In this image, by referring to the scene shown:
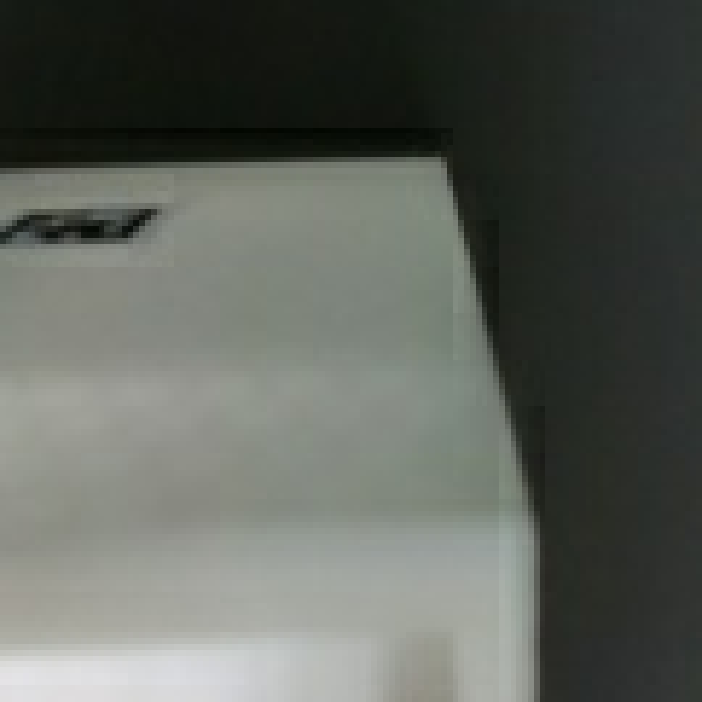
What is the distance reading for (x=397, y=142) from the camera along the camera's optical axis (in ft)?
0.58

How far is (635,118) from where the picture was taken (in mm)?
171

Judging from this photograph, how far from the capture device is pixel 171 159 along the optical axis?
0.591 feet

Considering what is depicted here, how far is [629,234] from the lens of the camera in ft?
0.57

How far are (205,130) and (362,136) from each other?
30 millimetres

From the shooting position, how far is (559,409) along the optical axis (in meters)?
0.18

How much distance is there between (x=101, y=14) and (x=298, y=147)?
39mm

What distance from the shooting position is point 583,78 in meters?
0.17

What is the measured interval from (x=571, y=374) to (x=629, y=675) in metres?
0.04

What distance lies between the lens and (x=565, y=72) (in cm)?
17.1

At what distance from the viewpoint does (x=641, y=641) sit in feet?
0.60

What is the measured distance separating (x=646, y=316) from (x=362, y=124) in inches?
2.33

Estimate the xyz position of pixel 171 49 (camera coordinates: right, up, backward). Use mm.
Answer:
(-34, 32, -178)

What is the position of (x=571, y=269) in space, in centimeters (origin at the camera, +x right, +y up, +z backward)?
(4.3, 0.9, -17.6)

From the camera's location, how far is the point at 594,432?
0.18m

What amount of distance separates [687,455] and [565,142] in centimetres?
4.3

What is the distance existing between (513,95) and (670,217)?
33 millimetres

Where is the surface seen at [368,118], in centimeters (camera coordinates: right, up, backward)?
(0.3, 2.5, -17.6)
